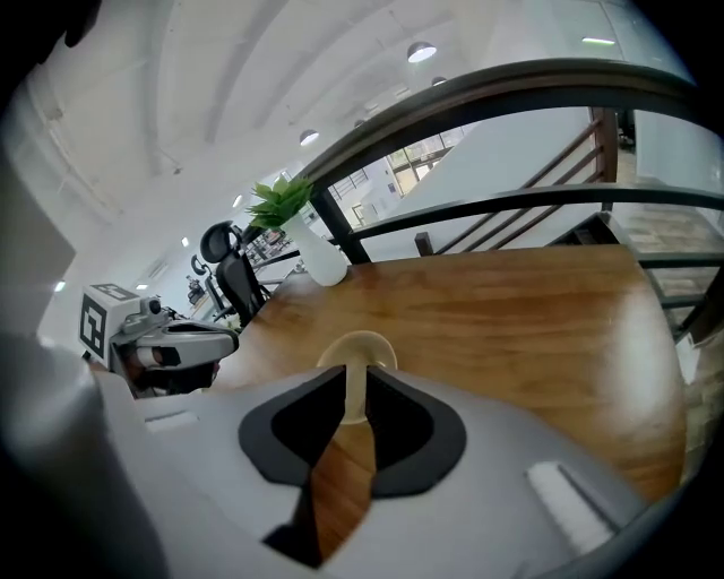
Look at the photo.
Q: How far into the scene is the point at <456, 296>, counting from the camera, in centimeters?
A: Its depth is about 24.7 cm.
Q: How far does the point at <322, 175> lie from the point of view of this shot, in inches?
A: Roughly 15.3 in.
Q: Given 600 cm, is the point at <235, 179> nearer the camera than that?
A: Yep
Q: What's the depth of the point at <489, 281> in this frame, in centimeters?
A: Looks like 23.1 cm.
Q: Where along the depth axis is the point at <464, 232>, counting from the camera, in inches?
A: Close to 66.5 in.
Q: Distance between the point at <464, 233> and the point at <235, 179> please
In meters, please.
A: Estimated: 5.521 m.
